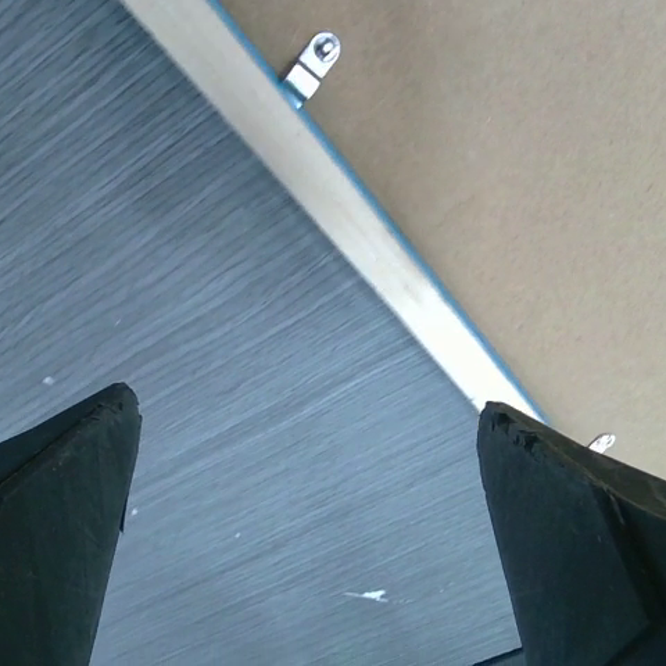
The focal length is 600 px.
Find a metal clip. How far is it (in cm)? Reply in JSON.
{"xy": [319, 54], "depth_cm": 15.3}
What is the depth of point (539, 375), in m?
0.217
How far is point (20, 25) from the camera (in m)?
0.147
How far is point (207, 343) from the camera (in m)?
0.204
